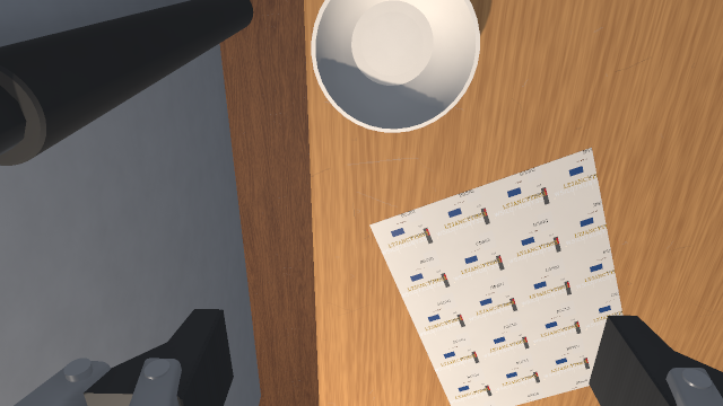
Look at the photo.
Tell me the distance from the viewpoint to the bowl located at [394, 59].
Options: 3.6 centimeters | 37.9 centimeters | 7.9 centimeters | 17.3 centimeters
37.9 centimeters
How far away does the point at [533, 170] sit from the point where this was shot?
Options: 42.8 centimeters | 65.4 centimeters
42.8 centimeters
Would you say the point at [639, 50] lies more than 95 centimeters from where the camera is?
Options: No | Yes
No
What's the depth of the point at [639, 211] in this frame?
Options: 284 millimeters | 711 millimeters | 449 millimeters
449 millimeters
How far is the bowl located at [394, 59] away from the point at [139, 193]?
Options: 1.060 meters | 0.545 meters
0.545 meters
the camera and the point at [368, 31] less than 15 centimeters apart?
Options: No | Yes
No
